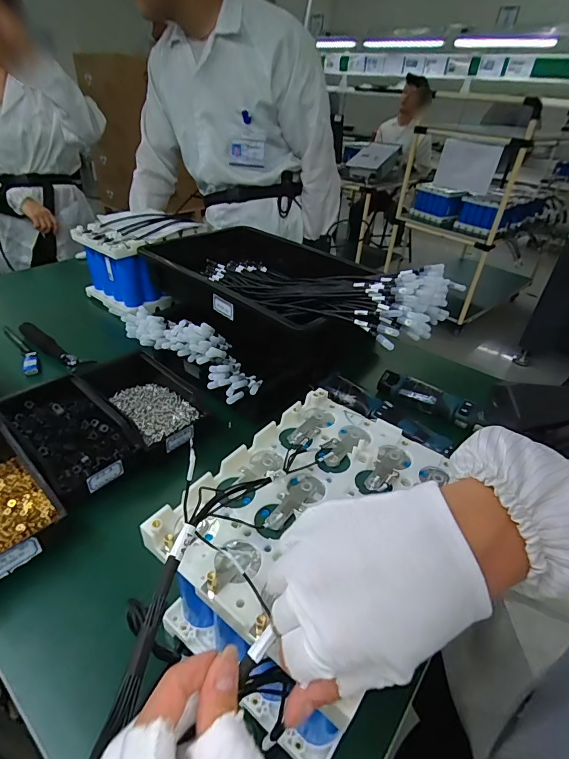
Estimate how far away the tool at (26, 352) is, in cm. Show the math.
Edges: (7, 327), (31, 376)
Physical span across the view ≈ 10.1 cm
Apparent span = √((31 − 7)² + (376 − 327)²) = 55 px
Focal length ≈ 400 px
Distance from the camera = focal length × physical span / apparent span = 400 × 10.1 / 55 = 73.5 cm
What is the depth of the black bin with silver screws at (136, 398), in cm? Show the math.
Edges: (93, 364), (180, 447)
Physical span across the view ≈ 17.3 cm
Apparent span = √((180 − 93)² + (447 − 364)²) = 120 px
Distance from the camera = focal length × physical span / apparent span = 400 × 17.3 / 120 = 57.7 cm
